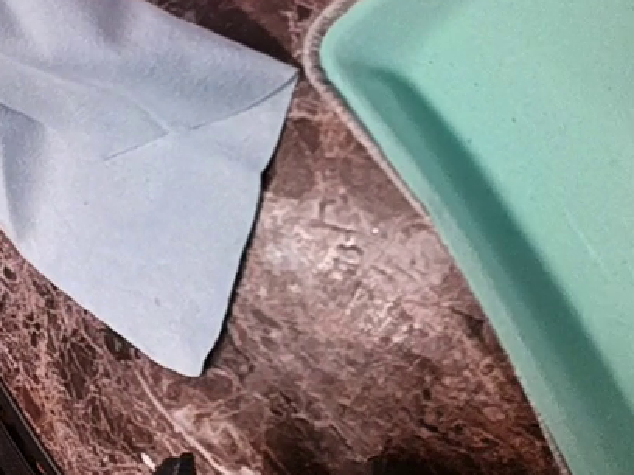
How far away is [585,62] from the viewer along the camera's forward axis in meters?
0.074

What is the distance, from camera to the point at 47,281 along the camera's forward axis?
14.1 centimetres

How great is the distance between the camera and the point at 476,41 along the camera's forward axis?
0.082 metres

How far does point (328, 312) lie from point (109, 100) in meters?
0.060

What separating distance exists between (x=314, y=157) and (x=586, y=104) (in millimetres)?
50

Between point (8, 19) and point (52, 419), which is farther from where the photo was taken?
point (52, 419)

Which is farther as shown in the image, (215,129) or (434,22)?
(215,129)

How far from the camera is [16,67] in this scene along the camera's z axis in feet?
0.276

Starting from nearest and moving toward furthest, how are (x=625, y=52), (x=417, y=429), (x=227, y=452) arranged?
(x=625, y=52), (x=417, y=429), (x=227, y=452)

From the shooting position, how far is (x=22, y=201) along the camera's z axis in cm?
13.5

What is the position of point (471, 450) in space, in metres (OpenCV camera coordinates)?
(0.029, 0.039, 0.091)

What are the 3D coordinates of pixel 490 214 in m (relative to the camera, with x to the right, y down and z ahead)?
(0.028, -0.003, 0.082)

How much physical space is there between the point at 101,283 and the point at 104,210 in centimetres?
1.9

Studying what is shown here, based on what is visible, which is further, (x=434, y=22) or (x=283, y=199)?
(x=283, y=199)

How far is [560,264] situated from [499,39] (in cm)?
3.8

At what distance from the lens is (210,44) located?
9.4 centimetres

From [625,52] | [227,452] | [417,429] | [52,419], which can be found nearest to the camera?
[625,52]

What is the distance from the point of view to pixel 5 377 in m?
0.159

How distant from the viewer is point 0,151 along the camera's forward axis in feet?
0.412

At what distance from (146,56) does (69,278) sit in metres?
0.073

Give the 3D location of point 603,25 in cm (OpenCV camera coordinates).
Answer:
(4.6, -3.3, 7.2)

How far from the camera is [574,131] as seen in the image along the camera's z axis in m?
0.076

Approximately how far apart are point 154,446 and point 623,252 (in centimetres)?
11.6
